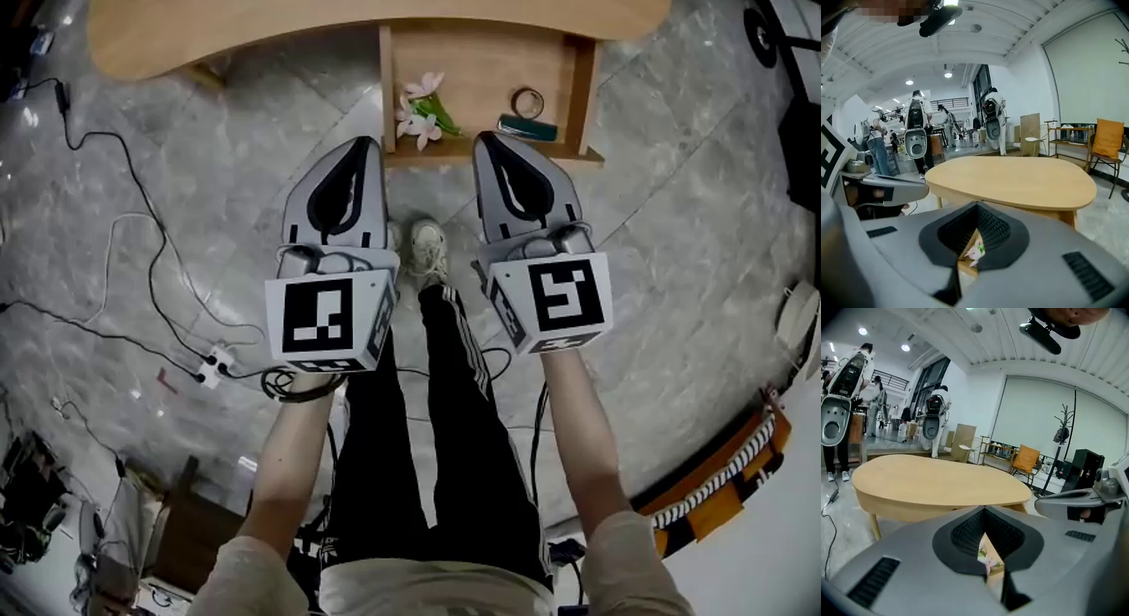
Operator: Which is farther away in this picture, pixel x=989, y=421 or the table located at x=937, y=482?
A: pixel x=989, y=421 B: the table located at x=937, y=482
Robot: A
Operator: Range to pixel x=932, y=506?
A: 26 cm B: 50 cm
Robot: A
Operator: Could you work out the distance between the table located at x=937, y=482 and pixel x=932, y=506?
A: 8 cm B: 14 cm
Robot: B
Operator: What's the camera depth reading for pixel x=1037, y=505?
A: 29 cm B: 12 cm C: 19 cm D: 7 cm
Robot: B
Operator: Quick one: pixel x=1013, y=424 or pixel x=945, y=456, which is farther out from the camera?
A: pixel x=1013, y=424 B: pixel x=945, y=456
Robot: B
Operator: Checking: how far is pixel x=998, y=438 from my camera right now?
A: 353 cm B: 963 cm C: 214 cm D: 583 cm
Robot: C
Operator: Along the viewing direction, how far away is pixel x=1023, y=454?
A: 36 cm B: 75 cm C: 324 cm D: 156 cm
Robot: D
